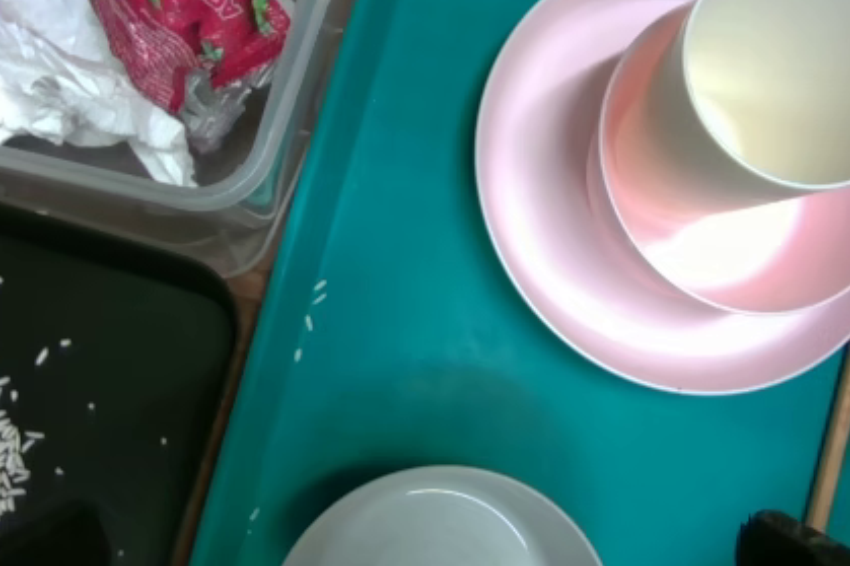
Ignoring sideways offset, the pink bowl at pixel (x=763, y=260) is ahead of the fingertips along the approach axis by 19.0 centimeters.
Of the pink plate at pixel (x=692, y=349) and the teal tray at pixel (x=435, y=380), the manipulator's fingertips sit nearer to the teal tray.
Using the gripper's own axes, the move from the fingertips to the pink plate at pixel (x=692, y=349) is 11.0 centimeters to the right, 6.4 centimeters down and 16.5 centimeters forward.
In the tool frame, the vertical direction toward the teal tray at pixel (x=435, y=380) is down.
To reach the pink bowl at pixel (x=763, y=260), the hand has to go right.
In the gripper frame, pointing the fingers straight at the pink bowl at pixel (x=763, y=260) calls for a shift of 14.4 centimeters to the right and 3.4 centimeters down.
